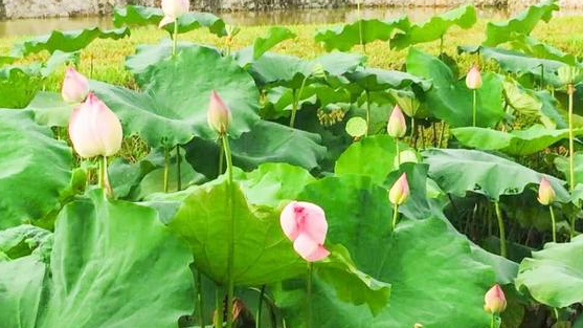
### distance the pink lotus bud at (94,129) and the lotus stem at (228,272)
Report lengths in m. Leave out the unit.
0.40

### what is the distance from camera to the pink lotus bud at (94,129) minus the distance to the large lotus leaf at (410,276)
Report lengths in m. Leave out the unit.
-0.51

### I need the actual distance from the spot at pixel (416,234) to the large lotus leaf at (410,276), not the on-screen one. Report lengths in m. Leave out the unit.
0.09

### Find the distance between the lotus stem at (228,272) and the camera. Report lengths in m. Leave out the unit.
3.04

